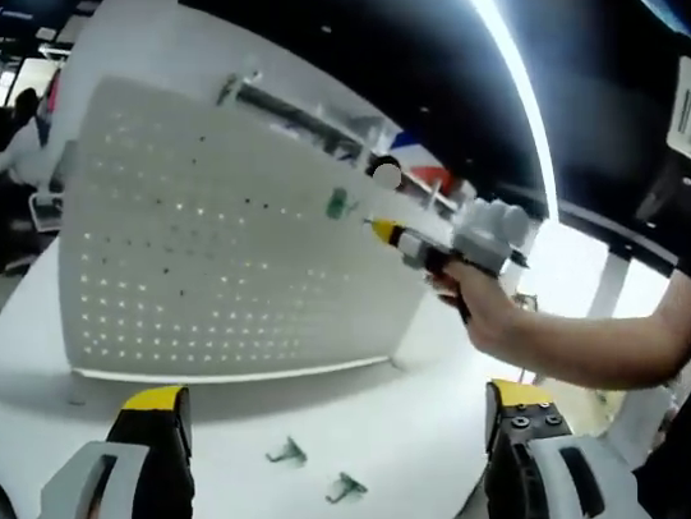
Query: Of point (x=460, y=339) and point (x=319, y=160), which has the smaller depth?
Result: Point (x=319, y=160).
Query: Estimate the true distance between point (x=460, y=339) and point (x=508, y=333).
Result: Roughly 922 millimeters.
Query: How far into the scene is point (x=468, y=249), counting from the camera?
Result: Roughly 265 millimeters.
Query: Checking: how far is point (x=288, y=480) from my camera right now?
Result: Roughly 243 millimeters.
Query: From point (x=288, y=480), how far is point (x=468, y=249)?
Result: Roughly 339 millimeters.
